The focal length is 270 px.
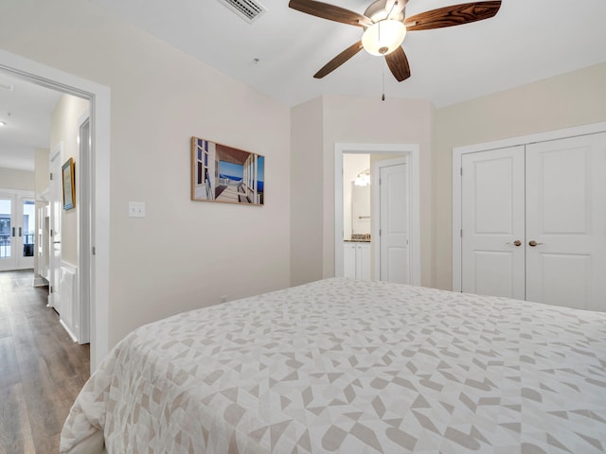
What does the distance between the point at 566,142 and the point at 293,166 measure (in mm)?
2709

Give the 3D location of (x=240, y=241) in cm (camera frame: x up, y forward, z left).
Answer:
(-15, 274, 63)

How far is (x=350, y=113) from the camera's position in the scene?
3010mm

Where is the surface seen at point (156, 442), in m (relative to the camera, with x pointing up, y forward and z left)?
(-0.56, 0.70, 0.38)

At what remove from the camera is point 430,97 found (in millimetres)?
2996

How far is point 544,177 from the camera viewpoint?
266 cm

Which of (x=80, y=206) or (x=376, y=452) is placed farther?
(x=80, y=206)

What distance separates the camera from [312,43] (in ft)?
7.00

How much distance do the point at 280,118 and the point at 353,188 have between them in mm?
2778

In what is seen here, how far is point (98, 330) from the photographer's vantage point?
1.80 m

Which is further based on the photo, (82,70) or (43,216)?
(43,216)

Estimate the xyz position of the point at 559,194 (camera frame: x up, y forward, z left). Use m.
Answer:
(0.31, 2.59, -2.46)

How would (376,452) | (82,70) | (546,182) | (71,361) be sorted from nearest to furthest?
1. (376,452)
2. (82,70)
3. (71,361)
4. (546,182)

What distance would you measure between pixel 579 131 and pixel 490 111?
30.2 inches

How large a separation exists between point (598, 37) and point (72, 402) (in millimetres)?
4527

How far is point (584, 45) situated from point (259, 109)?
2853 mm

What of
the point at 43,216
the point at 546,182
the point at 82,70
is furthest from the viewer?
the point at 43,216

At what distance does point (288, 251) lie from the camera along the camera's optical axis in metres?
3.27

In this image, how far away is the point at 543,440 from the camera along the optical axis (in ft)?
1.52

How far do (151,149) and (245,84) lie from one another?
4.11ft

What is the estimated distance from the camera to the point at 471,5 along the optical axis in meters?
1.40

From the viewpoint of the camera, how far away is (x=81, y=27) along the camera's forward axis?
5.69 ft
